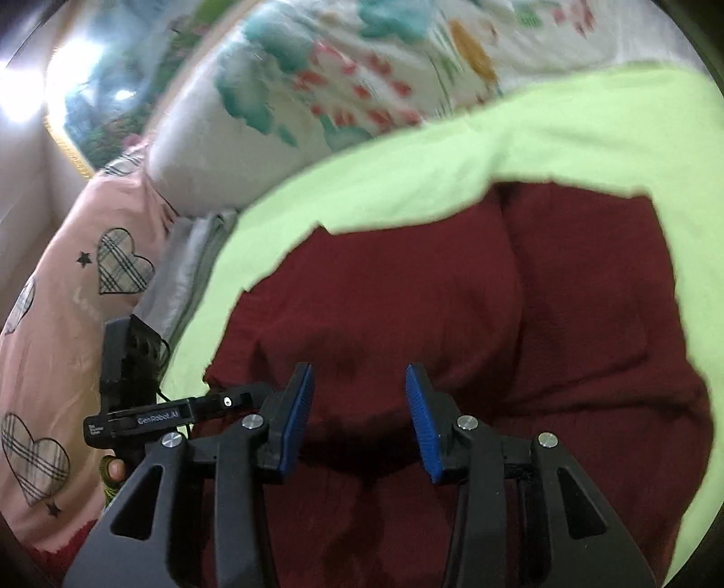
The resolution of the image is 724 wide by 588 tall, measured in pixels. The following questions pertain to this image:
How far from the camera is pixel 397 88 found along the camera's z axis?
0.363m

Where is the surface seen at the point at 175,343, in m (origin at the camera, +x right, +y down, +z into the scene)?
(-0.381, 0.098, 0.489)

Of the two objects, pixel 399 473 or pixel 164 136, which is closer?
pixel 399 473

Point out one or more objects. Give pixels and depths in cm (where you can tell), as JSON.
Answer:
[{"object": "green sheet", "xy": [452, 166], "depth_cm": 30.7}, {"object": "floral quilt", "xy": [340, 80], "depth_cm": 36.3}, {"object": "garment", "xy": [452, 295]}]

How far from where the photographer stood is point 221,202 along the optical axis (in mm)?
618

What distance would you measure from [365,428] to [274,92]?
1.742 feet

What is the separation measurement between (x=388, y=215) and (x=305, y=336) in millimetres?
196

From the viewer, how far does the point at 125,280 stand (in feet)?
1.827

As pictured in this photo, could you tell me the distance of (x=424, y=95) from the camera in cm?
36.4

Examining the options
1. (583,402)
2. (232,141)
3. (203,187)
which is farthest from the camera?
(203,187)

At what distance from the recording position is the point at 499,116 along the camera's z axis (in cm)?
29.8

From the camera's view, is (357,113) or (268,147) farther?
(268,147)

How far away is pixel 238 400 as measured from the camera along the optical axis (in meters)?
0.190

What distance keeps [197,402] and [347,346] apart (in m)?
0.118

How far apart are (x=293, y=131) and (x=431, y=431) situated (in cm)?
54.1

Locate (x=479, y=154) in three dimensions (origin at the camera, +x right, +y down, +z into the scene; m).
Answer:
(0.150, -0.174, 0.284)

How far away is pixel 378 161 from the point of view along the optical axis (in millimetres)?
402

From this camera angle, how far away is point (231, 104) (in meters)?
0.410
